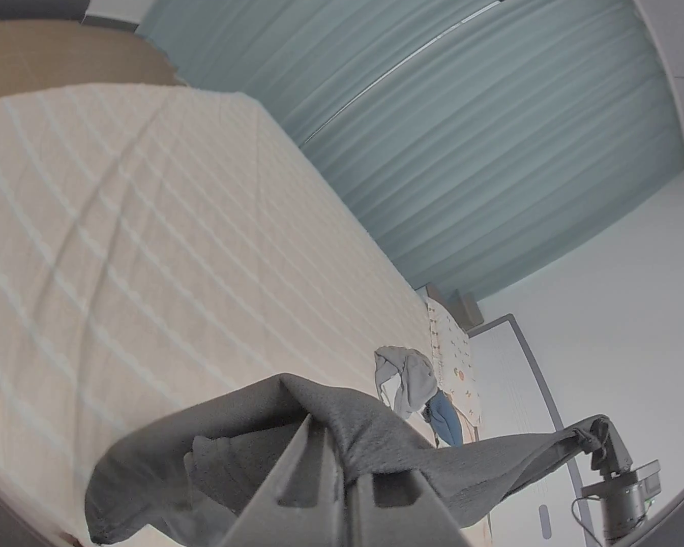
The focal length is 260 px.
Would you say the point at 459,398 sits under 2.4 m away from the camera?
yes

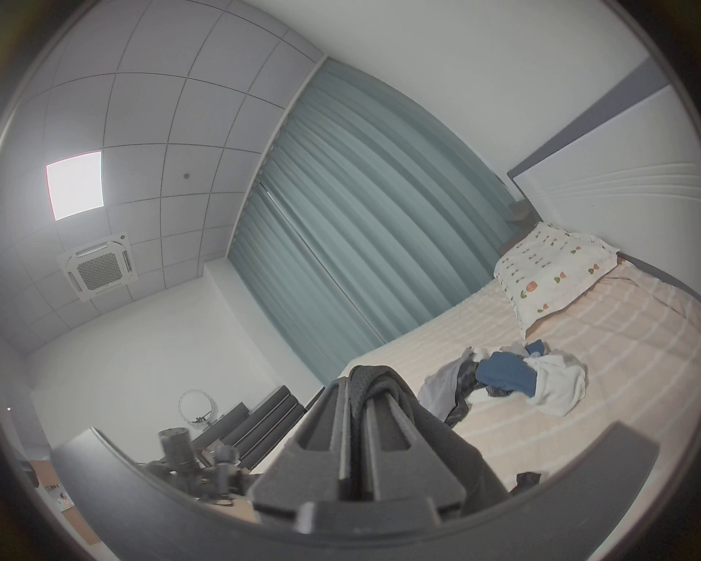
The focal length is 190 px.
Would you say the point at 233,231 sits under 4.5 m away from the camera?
yes

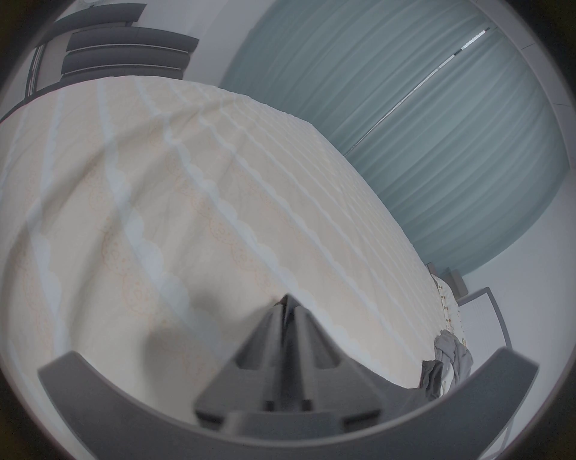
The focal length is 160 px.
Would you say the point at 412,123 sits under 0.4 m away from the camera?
no

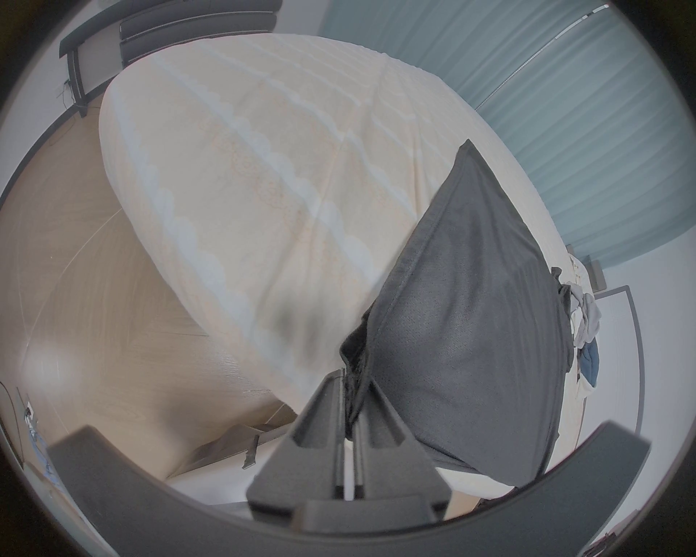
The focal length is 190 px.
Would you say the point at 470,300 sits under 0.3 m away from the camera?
yes

